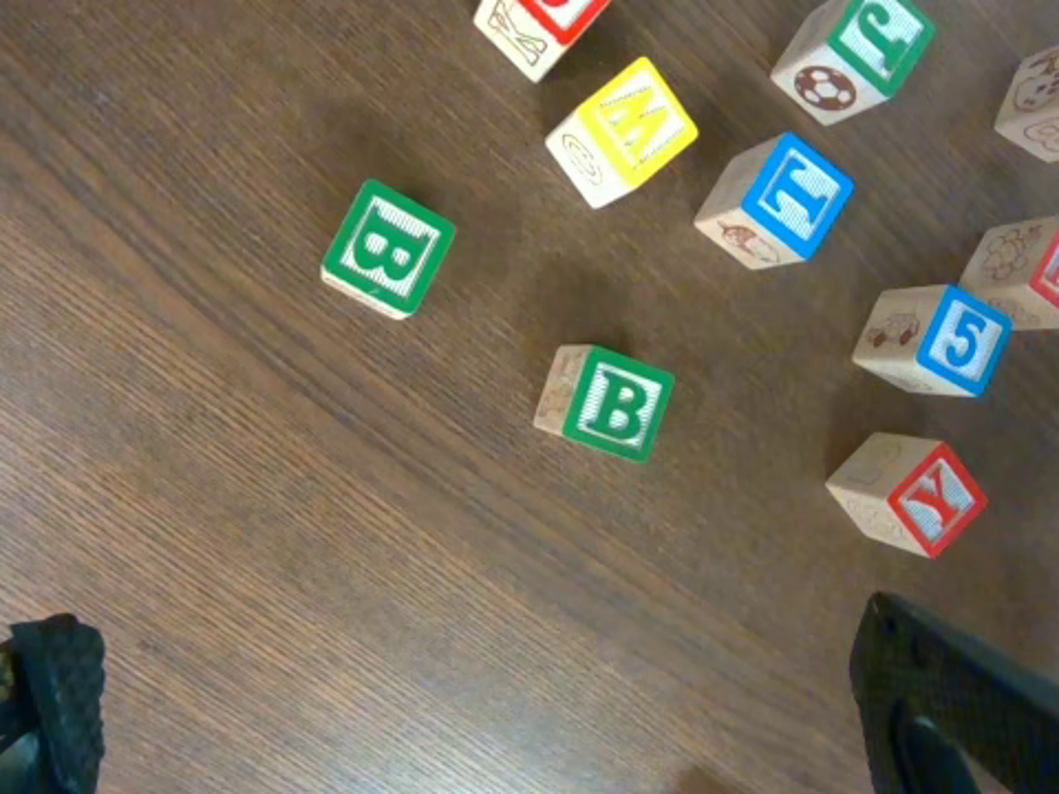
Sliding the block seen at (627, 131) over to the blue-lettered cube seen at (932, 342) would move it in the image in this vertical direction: down.
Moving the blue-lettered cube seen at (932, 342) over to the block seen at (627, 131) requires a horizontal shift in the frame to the left.
